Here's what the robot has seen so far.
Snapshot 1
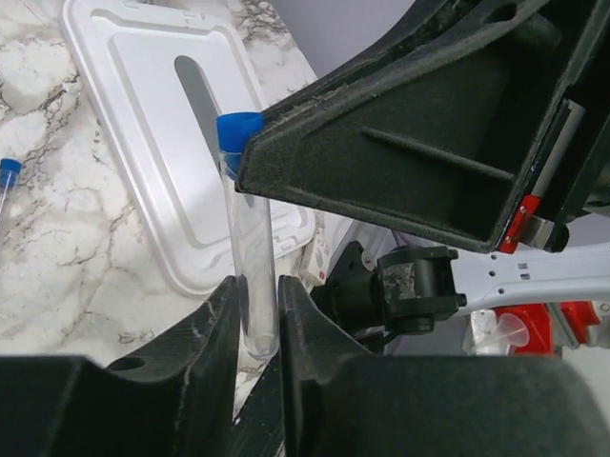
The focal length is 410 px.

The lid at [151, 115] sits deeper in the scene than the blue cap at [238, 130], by 26.2 centimetres.
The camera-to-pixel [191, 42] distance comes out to 44.0 centimetres.
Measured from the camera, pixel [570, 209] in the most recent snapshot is 12.8 centimetres away.
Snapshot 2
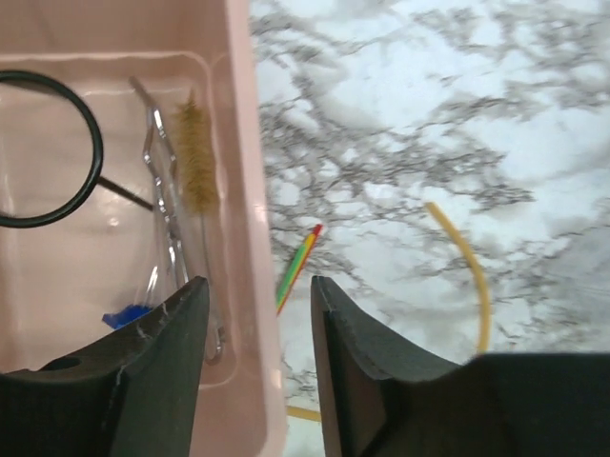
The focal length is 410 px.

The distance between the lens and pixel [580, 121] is 44.4 centimetres.
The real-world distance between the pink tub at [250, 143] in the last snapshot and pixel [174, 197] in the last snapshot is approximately 13.3 centimetres.
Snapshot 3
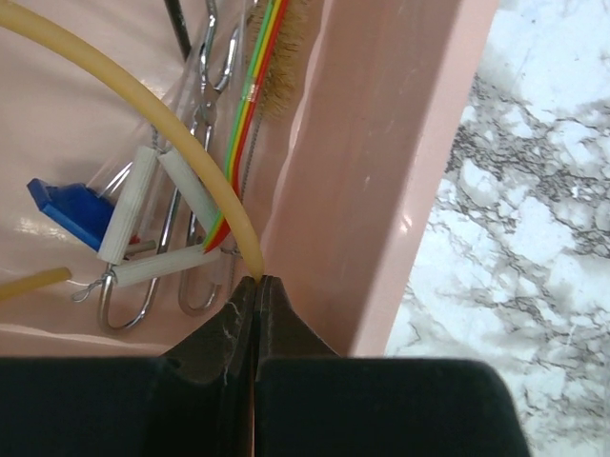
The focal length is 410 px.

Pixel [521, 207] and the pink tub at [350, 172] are 20.9 centimetres apart.
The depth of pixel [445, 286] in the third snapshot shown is 30.0 centimetres.
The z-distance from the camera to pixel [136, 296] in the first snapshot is 32.6 centimetres.
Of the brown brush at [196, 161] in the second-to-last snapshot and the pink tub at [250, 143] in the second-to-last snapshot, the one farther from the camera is the brown brush.
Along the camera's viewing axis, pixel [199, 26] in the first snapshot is 46.4 centimetres out.
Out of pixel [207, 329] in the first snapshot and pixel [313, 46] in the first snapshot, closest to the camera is pixel [207, 329] in the first snapshot.
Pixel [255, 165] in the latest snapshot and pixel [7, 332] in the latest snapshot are 16.1 centimetres apart.
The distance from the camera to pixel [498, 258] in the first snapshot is 41.1 centimetres.
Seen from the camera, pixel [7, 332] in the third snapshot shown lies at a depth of 20.8 centimetres.
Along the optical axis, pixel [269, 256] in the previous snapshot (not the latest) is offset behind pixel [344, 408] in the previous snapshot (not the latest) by 13.6 centimetres.
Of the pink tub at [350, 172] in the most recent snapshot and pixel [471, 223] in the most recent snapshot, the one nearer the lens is the pink tub at [350, 172] in the most recent snapshot.
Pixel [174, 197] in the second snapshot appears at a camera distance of 32.3 centimetres.
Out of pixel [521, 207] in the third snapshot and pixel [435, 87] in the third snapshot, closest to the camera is pixel [435, 87] in the third snapshot.
